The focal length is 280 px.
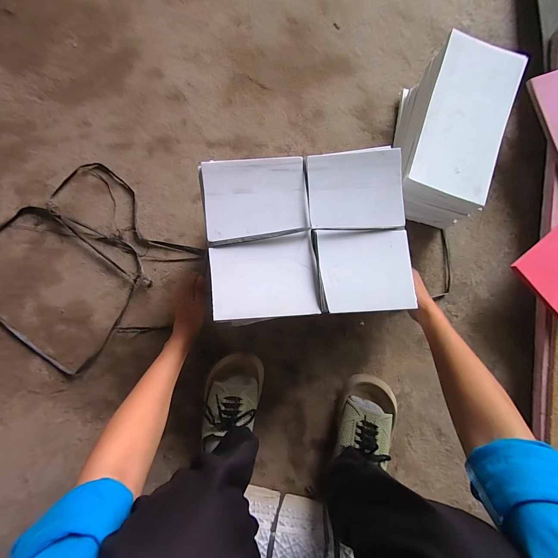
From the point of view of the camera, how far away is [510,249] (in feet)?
1.942

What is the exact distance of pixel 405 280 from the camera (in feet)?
1.232

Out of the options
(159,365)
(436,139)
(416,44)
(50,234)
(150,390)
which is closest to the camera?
(150,390)

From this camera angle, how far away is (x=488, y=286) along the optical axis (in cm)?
58.2

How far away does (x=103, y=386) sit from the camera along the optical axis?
1.856 ft

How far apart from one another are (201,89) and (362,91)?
354 millimetres

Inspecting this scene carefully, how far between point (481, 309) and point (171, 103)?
0.792 metres

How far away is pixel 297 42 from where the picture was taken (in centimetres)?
61.6

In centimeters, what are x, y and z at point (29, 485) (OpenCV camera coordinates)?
(-47.9, 39.7, 53.3)

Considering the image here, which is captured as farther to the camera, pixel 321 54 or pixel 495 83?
pixel 321 54

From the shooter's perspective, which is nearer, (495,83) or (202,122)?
(495,83)

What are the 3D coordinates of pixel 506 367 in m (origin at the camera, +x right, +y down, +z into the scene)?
(0.451, 0.175, 0.551)

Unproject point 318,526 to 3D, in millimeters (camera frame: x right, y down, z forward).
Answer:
(67, 423, 473)

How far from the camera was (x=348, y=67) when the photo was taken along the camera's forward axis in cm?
61.4

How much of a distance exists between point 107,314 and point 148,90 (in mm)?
486

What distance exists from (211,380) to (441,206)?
539 millimetres

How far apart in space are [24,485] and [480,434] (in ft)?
2.532

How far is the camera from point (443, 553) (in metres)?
0.194

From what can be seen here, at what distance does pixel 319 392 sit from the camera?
0.560 metres

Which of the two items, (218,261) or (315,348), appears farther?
(315,348)

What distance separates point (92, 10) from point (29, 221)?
1.613ft

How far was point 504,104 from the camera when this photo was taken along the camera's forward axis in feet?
1.510

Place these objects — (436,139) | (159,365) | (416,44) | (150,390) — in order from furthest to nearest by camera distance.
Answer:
(416,44), (436,139), (159,365), (150,390)
